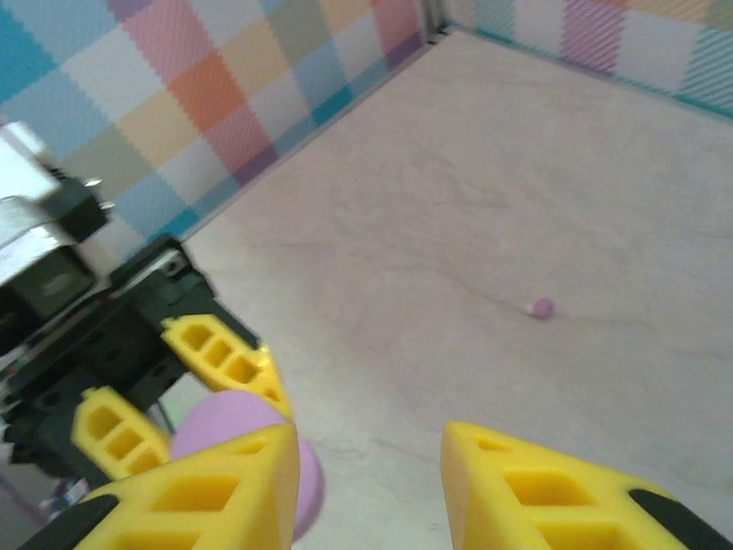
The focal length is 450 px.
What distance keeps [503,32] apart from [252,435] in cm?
80.9

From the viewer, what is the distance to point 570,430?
1.298 ft

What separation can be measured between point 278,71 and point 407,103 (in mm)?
208

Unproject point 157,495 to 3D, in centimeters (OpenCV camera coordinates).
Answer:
(-2.9, 3.2, 6.4)

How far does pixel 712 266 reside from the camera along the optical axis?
43.4 centimetres

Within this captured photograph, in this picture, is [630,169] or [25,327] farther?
[630,169]

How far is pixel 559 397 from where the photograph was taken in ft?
1.35

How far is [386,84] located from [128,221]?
466 mm

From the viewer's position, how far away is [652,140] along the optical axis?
531 millimetres

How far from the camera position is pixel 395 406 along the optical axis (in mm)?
453

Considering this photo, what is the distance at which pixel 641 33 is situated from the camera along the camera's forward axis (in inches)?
21.63

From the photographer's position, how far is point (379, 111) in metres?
0.71

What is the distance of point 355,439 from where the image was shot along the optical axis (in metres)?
0.45

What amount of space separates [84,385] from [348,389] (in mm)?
331

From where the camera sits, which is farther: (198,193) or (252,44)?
(198,193)

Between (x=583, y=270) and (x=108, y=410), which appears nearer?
(x=108, y=410)

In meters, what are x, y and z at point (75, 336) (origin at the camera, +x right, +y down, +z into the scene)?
(-0.114, 0.024, 0.178)

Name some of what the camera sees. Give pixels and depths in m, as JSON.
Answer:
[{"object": "case", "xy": [218, 421], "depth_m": 0.163}]
